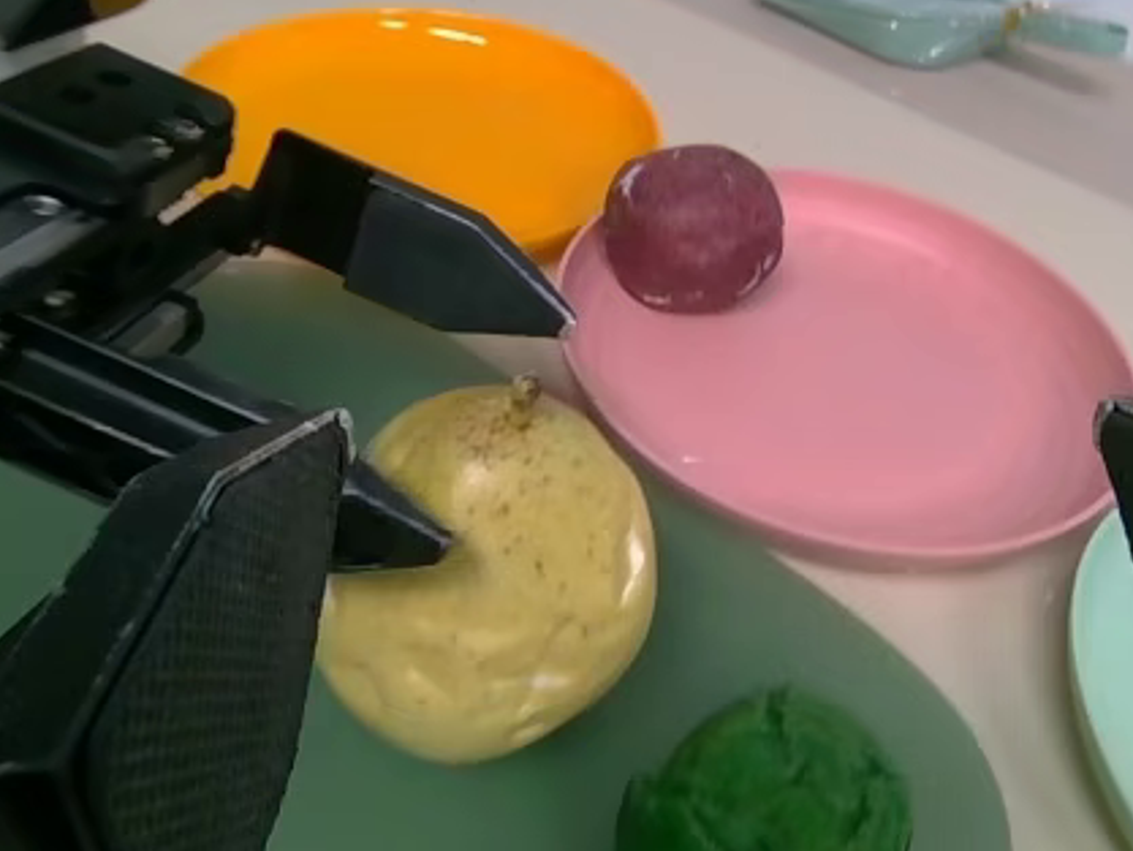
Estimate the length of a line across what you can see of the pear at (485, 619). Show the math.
Physical size ≈ 7.1 cm
Edges: (445, 763), (547, 397)
Size in pixels = √((547 - 445)² + (763 - 397)²) = 380 px
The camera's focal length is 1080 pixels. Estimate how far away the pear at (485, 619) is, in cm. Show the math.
Distance = focal length × physical size / size in pixels = 1080 × 7.1 / 380 = 20.2 cm
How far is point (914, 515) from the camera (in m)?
0.316
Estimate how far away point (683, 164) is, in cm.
35.7
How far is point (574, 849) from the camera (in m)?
0.226
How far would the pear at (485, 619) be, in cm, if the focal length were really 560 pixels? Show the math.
Distance = focal length × physical size / size in pixels = 560 × 7.1 / 380 = 10.5 cm
